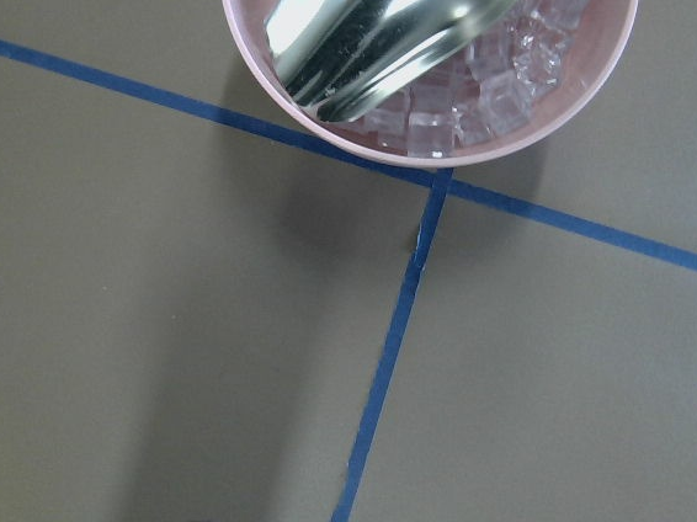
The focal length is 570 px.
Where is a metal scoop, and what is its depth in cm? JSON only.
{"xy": [378, 5], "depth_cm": 29.2}
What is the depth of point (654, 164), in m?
0.36
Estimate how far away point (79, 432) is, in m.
0.35
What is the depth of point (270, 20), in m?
0.30
